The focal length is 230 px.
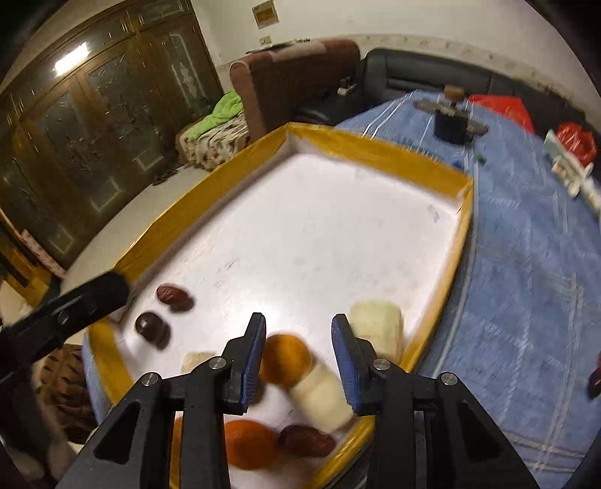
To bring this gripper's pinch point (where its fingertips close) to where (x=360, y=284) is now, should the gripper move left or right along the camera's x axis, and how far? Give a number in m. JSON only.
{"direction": "right", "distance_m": 0.045}

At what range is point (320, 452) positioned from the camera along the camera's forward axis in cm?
9.2

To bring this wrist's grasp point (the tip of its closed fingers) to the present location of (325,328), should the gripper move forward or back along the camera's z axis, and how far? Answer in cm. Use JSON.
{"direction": "forward", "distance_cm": 2.1}

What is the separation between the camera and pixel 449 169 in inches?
6.63

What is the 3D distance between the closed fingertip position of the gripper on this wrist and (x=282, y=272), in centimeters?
6.1

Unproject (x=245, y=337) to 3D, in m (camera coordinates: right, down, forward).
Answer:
(-0.022, 0.033, 0.092)

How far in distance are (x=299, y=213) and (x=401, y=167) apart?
116mm

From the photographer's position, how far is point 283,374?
0.374 feet

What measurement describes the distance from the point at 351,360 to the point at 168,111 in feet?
10.415

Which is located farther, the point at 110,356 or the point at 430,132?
the point at 430,132

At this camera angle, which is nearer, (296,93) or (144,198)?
(296,93)

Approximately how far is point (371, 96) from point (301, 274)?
1.474 m

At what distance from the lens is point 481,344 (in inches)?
4.58

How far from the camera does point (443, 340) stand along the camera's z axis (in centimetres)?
12.8

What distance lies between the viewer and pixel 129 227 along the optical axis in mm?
1844

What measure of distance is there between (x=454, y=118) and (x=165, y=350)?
0.452 metres

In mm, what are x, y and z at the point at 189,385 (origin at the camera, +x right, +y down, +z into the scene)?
(-35, 41, 61)

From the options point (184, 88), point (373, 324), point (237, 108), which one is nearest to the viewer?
point (373, 324)

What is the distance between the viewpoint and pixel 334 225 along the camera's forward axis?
0.661 feet

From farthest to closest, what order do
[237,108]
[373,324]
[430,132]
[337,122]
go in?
1. [237,108]
2. [337,122]
3. [430,132]
4. [373,324]

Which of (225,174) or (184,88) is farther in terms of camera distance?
(184,88)

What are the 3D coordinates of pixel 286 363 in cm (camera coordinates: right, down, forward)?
(-0.6, 5.6, 11.5)

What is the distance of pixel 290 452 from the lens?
9.3 cm

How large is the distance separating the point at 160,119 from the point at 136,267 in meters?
2.962

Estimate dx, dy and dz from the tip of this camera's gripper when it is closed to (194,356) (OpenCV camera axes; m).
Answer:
(-0.072, 0.030, 0.008)

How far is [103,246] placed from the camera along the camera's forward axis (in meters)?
1.805

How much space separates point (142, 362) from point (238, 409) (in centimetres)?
15.2
